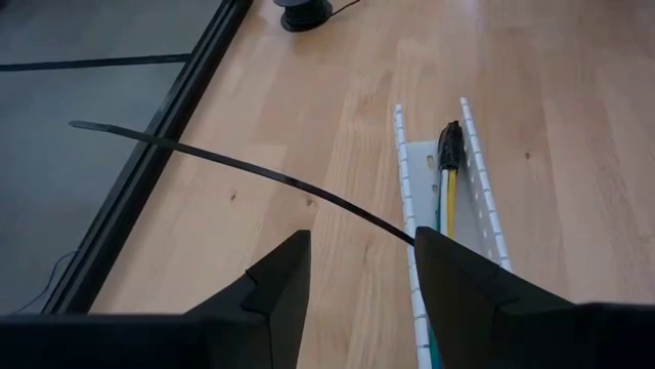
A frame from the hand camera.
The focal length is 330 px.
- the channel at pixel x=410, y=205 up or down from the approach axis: Down
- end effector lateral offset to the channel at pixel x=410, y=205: Right: 39 mm
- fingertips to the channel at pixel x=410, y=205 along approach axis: 91 mm
